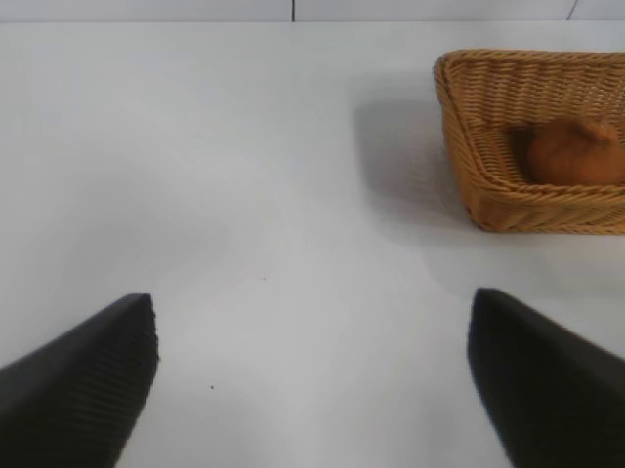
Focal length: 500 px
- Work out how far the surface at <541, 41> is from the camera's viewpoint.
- 671 millimetres.
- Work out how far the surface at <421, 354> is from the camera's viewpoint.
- 383 millimetres.
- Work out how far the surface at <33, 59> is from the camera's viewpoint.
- 589 millimetres.
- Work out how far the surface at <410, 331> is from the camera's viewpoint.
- 395 millimetres.
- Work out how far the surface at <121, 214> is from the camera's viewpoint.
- 456 millimetres.
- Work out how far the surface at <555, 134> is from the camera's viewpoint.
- 470 millimetres.
